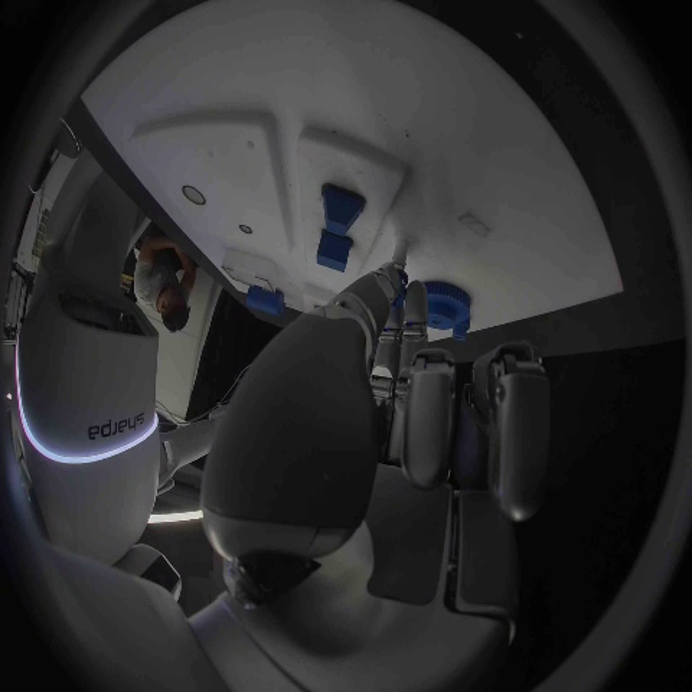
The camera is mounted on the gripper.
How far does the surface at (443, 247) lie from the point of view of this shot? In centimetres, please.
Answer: Its depth is about 12 cm.
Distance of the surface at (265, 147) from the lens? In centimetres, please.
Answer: Maybe 8 cm.
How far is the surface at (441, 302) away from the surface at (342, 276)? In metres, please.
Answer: Roughly 0.10 m in a straight line.
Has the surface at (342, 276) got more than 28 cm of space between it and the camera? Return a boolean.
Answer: False
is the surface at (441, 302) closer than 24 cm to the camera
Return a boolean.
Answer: True
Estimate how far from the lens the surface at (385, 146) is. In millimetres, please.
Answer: The camera is 73 mm from the surface at (385, 146).
